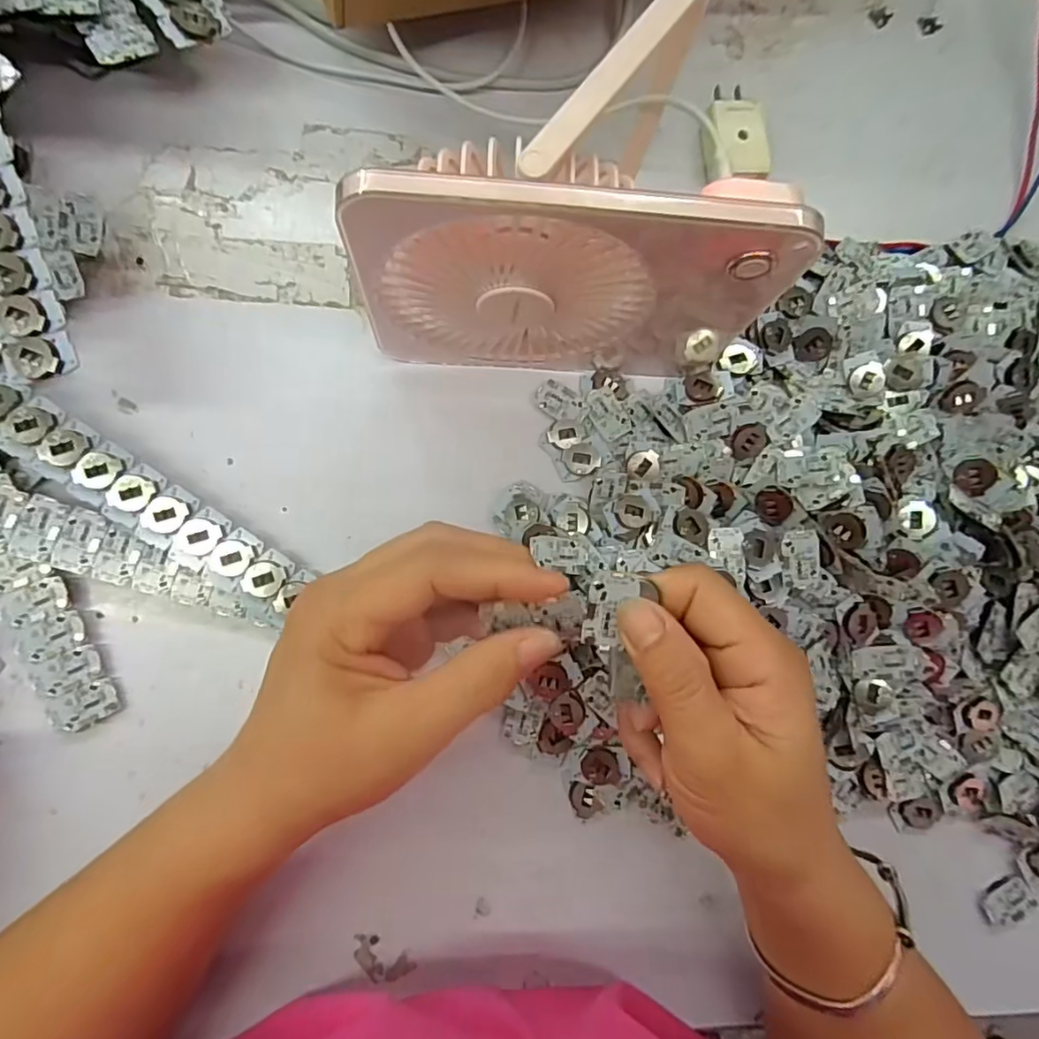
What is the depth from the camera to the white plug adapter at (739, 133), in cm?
34.6
